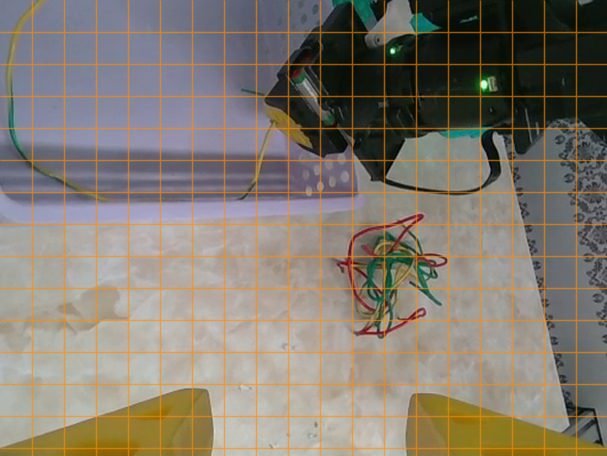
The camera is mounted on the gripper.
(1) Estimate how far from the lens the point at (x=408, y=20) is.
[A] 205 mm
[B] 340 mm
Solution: B
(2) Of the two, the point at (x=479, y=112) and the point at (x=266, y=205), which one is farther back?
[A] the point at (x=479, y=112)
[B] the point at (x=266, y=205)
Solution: B
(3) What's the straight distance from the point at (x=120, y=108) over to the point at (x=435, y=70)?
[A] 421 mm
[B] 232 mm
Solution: B
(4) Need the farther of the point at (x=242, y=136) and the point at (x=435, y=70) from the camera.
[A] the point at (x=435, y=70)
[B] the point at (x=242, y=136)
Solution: B
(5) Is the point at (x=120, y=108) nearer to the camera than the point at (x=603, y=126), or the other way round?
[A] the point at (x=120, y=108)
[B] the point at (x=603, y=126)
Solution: B
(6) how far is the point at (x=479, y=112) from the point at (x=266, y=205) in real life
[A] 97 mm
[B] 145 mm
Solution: B
